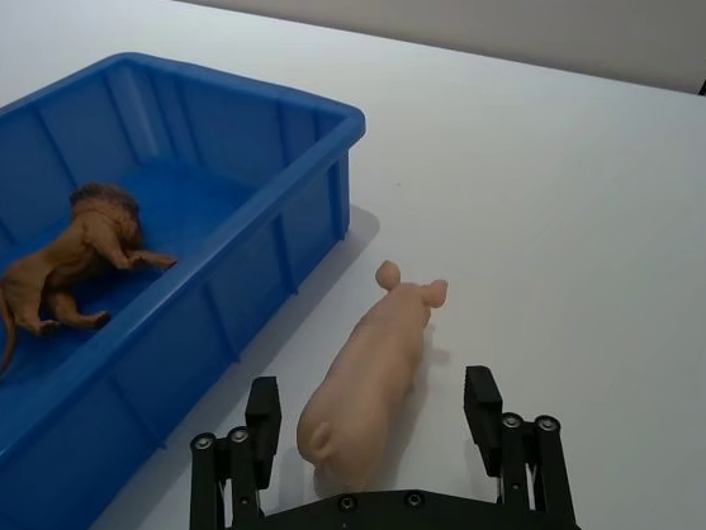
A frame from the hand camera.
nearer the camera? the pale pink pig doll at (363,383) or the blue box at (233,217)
The pale pink pig doll.
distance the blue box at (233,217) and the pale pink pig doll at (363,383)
0.085 m.
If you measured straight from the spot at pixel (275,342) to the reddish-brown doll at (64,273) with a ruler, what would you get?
0.107 m.
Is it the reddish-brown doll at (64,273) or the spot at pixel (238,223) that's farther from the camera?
The reddish-brown doll at (64,273).
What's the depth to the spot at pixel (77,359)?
0.148 m.
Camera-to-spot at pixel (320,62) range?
0.455 m.
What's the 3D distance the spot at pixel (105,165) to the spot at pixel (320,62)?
0.225 m.
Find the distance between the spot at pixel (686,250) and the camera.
0.275 m.
